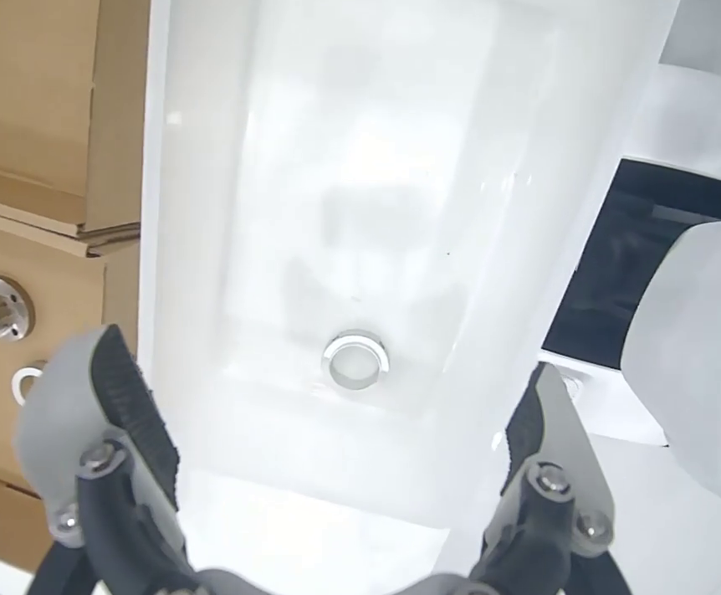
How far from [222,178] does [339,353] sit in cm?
14.5

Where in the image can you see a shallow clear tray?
(392, 150)

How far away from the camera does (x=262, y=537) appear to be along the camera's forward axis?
1.155 ft

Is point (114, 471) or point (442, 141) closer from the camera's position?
point (114, 471)

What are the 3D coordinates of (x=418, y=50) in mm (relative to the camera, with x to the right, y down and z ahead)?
(33, -143, 249)

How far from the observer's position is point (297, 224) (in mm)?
277

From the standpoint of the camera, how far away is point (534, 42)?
24.4cm

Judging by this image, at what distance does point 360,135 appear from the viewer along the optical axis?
0.262m

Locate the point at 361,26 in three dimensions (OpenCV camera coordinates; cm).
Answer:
(0.0, -15.8, 24.8)

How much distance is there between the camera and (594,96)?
0.810 ft

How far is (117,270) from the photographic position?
0.245 meters

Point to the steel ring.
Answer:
(355,358)

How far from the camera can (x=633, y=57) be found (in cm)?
24.0

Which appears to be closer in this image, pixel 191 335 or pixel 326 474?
pixel 191 335

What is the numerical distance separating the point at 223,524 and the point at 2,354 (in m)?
0.253

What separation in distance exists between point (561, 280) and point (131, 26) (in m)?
0.294

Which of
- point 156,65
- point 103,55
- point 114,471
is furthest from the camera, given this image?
point 156,65

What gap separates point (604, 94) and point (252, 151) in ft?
0.697

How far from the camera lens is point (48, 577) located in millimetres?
63
